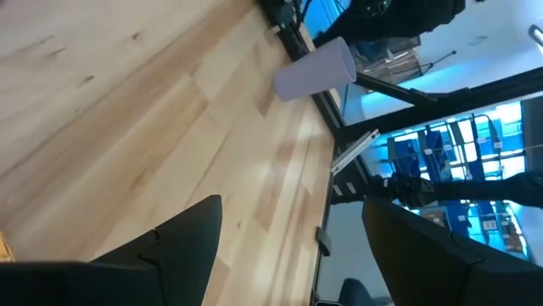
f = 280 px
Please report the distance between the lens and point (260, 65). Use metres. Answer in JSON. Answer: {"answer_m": 0.477}
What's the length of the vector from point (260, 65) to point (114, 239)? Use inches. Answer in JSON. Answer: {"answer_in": 14.1}
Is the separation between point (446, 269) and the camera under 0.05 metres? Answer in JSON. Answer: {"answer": false}
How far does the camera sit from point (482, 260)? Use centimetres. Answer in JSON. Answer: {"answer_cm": 6.0}
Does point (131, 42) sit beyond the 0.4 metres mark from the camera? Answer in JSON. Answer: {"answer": false}
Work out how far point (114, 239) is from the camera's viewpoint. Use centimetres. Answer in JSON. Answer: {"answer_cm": 21.5}
